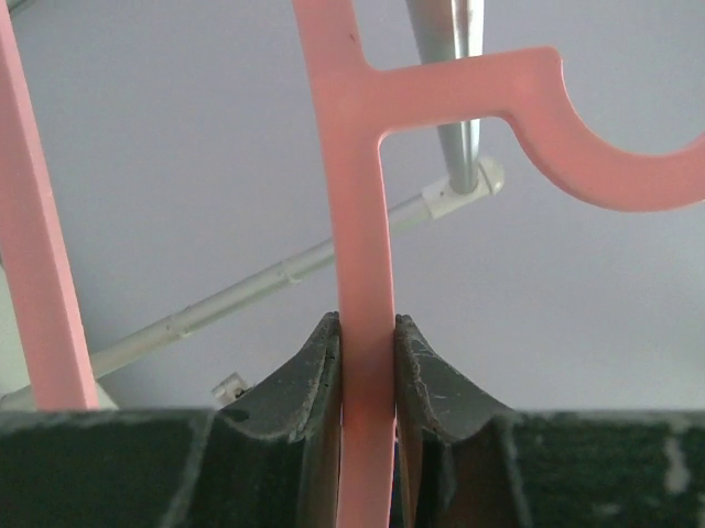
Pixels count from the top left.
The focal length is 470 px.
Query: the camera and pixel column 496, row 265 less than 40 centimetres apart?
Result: no
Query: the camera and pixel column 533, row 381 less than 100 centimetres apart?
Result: yes
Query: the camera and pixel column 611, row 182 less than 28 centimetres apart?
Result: yes
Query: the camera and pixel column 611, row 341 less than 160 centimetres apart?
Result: yes
